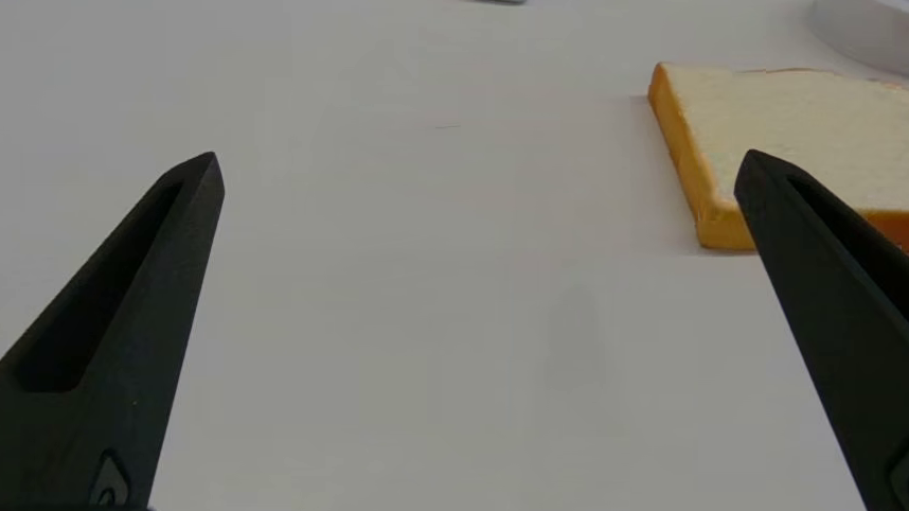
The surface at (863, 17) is 22 mm above the work surface.
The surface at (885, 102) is 20 mm above the work surface.
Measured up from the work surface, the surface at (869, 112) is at 20 mm.
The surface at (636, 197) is 0 mm above the work surface.
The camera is 185 mm above the work surface.
